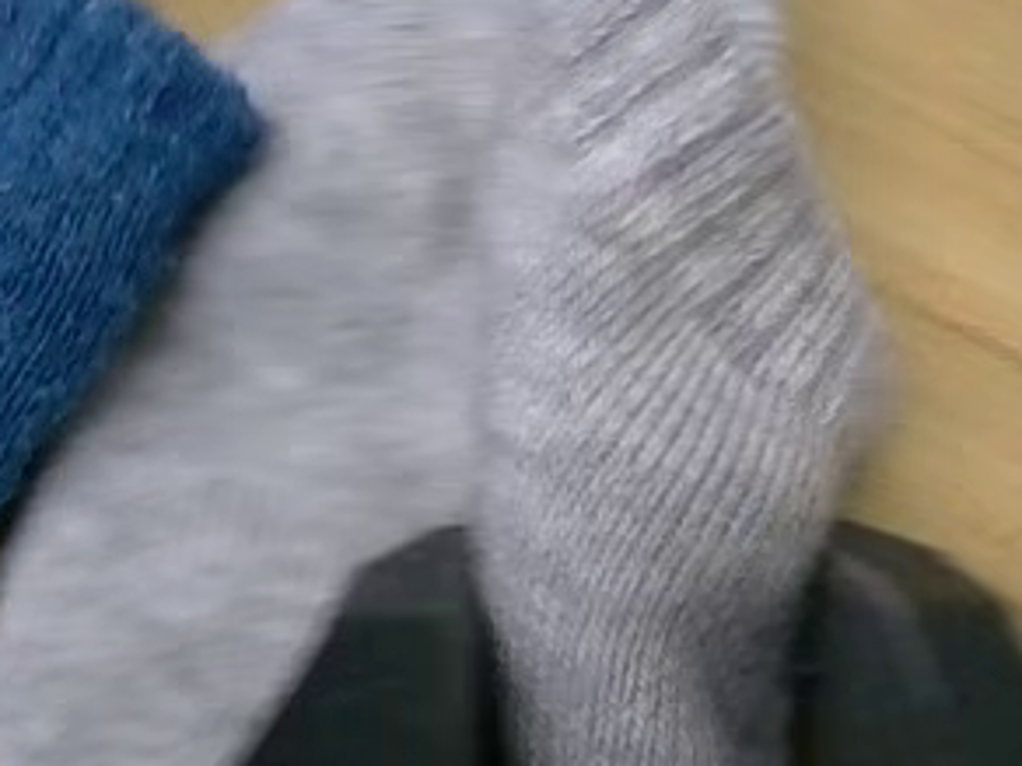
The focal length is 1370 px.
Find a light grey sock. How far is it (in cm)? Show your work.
Location: (680, 344)
Edges: (481, 482), (845, 482)
Size in the image = 845 - 481 = 364 px
Real size: about 2.5 cm
Depth = focal length * real size / size in the image = 1370 * 2.5 / 364 = 9.4 cm
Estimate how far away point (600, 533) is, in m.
0.084
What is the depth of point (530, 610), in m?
0.083
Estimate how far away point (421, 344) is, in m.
0.118
